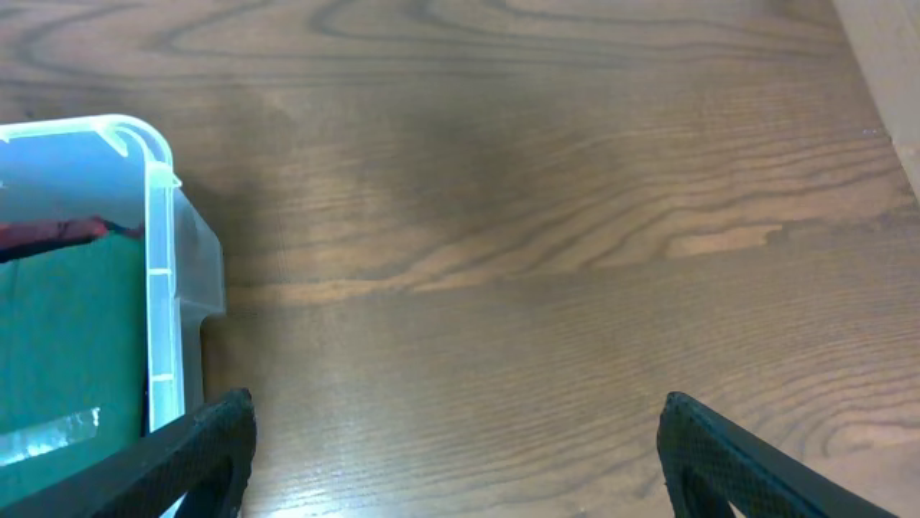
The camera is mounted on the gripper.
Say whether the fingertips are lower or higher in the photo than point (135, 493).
higher
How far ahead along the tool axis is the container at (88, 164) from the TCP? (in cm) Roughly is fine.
19
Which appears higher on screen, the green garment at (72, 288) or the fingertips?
the green garment at (72, 288)
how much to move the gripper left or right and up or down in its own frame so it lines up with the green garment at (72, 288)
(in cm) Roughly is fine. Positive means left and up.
[19, -4]
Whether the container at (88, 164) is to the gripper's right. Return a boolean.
false
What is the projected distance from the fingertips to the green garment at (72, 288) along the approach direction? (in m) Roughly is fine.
0.12
